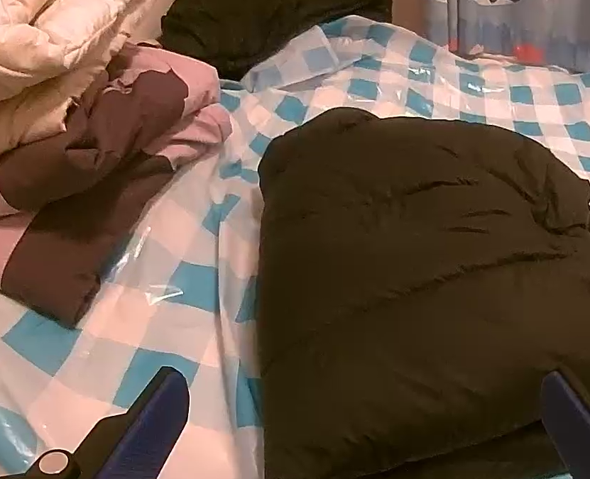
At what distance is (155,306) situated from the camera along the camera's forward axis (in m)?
0.372

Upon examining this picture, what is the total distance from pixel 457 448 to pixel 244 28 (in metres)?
0.855

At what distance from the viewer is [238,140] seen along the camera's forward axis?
625 millimetres

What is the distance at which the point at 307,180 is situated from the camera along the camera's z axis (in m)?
0.372

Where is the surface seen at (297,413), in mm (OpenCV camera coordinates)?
(-1, 94, 226)

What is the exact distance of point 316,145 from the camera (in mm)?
414

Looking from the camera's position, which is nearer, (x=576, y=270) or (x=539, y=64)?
(x=576, y=270)

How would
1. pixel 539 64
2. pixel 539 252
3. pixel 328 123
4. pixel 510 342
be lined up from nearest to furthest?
pixel 510 342 → pixel 539 252 → pixel 328 123 → pixel 539 64

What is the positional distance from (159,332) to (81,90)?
0.211 metres

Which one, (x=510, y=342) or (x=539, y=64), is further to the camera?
(x=539, y=64)

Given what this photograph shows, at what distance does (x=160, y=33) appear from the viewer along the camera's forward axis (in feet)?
2.724

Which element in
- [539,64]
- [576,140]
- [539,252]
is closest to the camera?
[539,252]

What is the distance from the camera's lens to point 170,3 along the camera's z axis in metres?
0.837

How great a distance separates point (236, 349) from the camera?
33.3 cm

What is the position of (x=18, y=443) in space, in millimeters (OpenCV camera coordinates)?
(-205, 142, 243)

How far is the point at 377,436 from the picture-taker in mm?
200

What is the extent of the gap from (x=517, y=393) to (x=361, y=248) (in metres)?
0.134

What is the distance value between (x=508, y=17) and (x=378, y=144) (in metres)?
1.014

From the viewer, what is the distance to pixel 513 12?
3.321 feet

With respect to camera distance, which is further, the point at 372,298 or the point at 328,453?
the point at 372,298

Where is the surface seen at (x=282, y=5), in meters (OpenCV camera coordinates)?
(-0.041, -0.512, 0.864)

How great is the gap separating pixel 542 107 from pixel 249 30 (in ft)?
2.066

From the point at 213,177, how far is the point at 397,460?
0.401 metres
